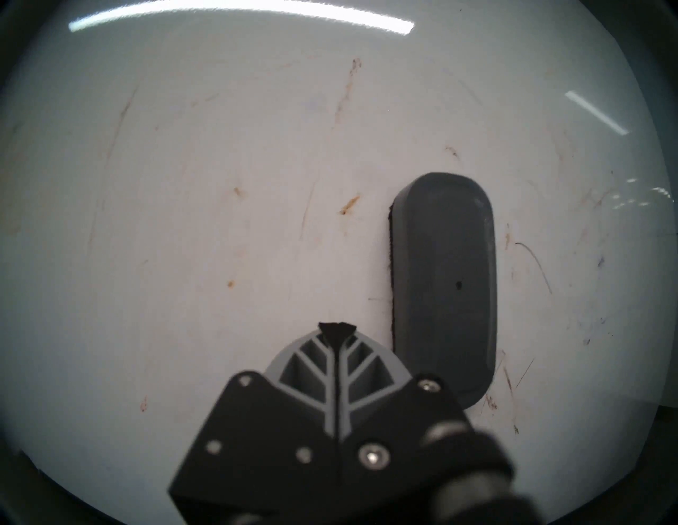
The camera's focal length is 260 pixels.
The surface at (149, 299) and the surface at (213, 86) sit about 11.4 centimeters from each other.
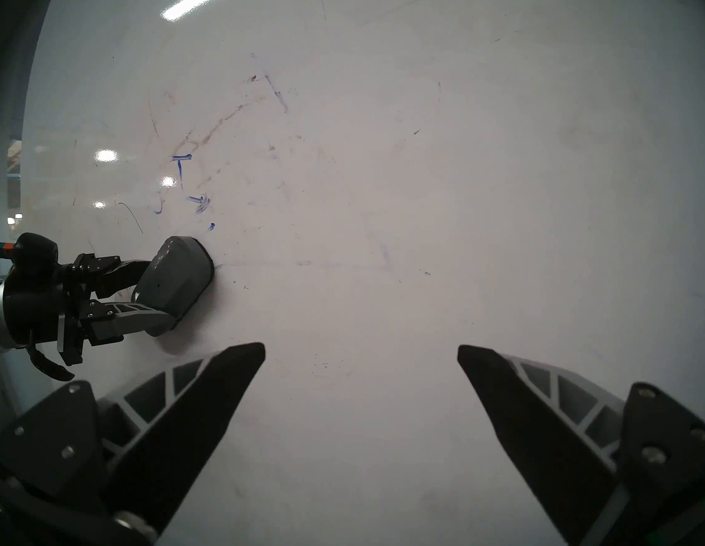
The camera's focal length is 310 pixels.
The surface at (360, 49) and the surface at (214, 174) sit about 16.2 centimeters from each other.
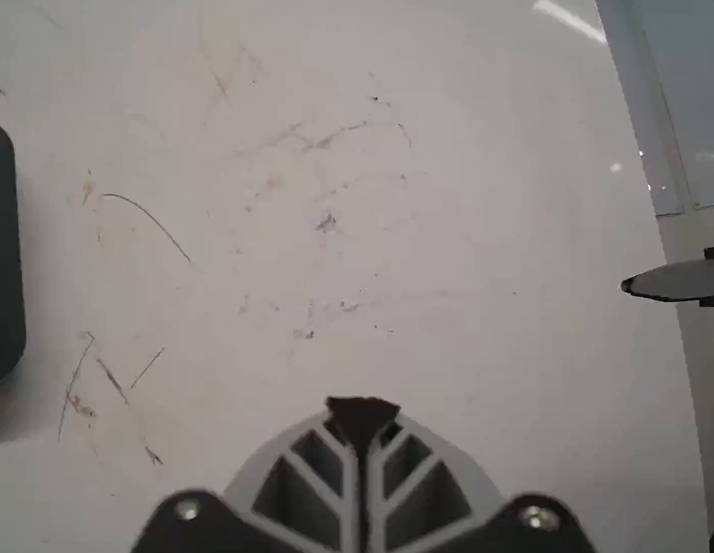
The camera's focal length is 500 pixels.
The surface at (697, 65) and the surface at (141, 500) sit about 221.1 centimeters from each other.
